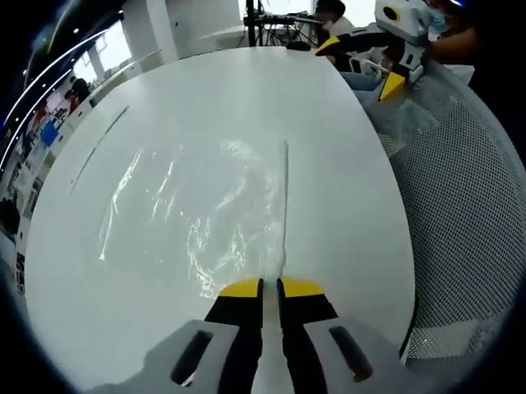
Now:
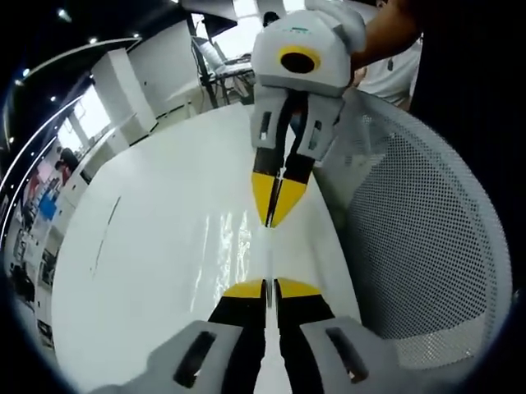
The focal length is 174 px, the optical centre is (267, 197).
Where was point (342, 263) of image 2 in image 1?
[398, 210]
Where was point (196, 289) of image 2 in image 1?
[200, 204]
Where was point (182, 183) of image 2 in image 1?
[209, 92]
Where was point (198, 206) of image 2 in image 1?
[226, 111]
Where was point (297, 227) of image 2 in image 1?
[351, 156]
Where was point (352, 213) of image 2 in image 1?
[409, 163]
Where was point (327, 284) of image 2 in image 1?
[383, 230]
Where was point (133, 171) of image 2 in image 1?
[150, 86]
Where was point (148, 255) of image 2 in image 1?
[143, 159]
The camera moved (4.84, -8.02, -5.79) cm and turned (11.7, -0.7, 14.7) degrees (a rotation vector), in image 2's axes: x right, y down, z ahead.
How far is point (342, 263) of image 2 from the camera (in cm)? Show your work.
In image 1: (398, 210)
Lens distortion: too large to triangulate
Depth ≈ 20.5 cm
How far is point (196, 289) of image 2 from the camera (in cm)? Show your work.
In image 1: (200, 204)
Lens distortion: too large to triangulate
Depth ≈ 21.7 cm
